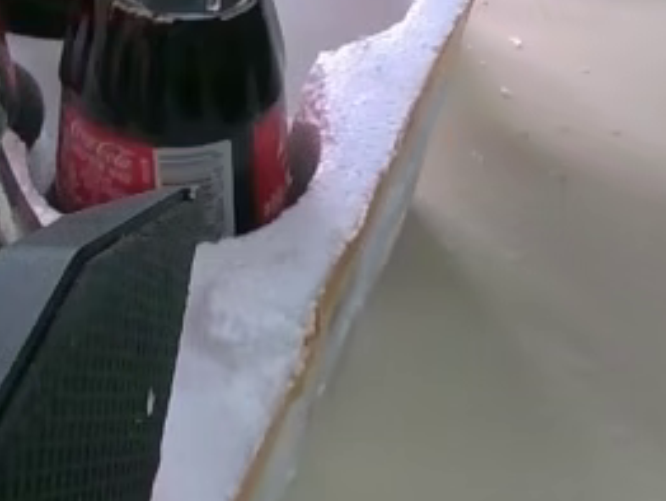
Input: depth from camera for the spot at pixel [385, 72]
Use inches.
Output: Roughly 9.8 inches
Input: Can you tell how far the spot at pixel [189, 34] is from the camera, in inches?
Output: Roughly 7.8 inches
Input: From the camera, how far is the spot at pixel [397, 62], in inches?
Output: Roughly 10.0 inches
Input: What's the straight distance from the spot at pixel [189, 34] over to the spot at pixel [385, 72], in inches?
Output: Roughly 2.6 inches
Input: Between the spot at pixel [580, 110] and the spot at pixel [8, 487], how far is it, in inches?
Output: Roughly 14.4 inches
Input: What depth does the camera see the spot at pixel [54, 459] at, in inches?
Output: Roughly 2.8 inches
